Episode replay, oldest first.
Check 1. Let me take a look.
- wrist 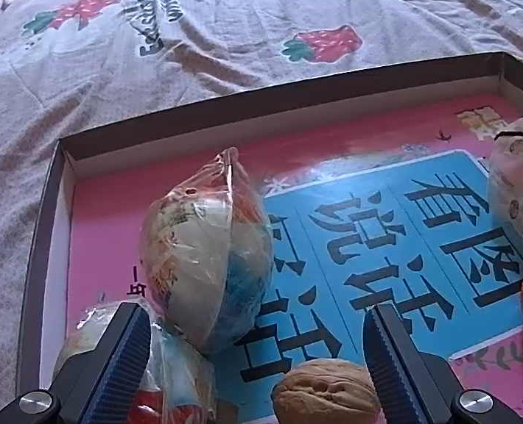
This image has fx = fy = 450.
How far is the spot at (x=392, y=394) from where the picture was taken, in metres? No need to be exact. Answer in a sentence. In camera coordinates, the spot at (x=392, y=394) has a depth of 0.09 m.
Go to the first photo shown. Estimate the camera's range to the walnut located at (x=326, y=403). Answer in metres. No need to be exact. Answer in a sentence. The photo places the walnut located at (x=326, y=403) at a depth of 0.13 m.
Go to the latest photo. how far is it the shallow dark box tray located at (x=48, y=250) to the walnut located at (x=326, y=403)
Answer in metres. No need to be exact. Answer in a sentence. The distance from the shallow dark box tray located at (x=48, y=250) to the walnut located at (x=326, y=403) is 0.14 m.
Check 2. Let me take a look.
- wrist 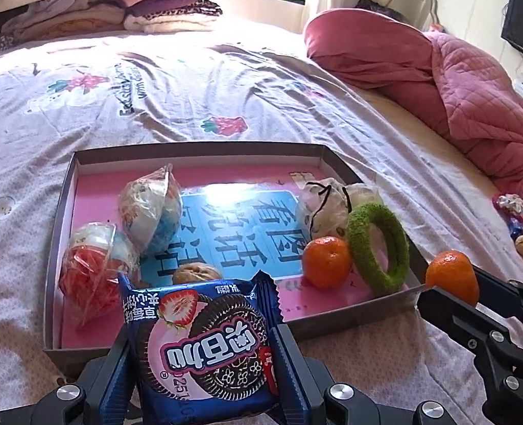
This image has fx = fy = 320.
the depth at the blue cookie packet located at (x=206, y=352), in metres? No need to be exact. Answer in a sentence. From the lens, the blue cookie packet located at (x=206, y=352) is about 0.09 m away.
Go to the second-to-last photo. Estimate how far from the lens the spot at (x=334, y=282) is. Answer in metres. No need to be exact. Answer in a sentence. The spot at (x=334, y=282) lies at roughly 0.19 m from the camera.
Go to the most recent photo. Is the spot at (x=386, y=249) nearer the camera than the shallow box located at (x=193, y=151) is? yes
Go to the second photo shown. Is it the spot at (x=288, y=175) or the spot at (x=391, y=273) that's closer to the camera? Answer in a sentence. Looking at the spot at (x=288, y=175) and the spot at (x=391, y=273), the camera sits closer to the spot at (x=391, y=273).
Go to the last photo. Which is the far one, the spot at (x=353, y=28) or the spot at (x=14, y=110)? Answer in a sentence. Of the spot at (x=353, y=28) and the spot at (x=14, y=110), the more remote from the camera is the spot at (x=353, y=28).
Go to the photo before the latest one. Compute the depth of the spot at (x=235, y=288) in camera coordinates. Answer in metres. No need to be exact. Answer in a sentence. The estimated depth of the spot at (x=235, y=288) from the camera is 0.15 m.
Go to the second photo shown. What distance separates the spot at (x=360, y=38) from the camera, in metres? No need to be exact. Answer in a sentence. The spot at (x=360, y=38) lies at roughly 0.78 m from the camera.
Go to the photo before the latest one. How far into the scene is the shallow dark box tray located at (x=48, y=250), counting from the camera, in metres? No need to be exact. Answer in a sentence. The shallow dark box tray located at (x=48, y=250) is at a depth of 0.20 m.
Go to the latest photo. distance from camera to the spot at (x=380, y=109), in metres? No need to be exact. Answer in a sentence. From where the picture was taken, the spot at (x=380, y=109) is about 0.72 m away.
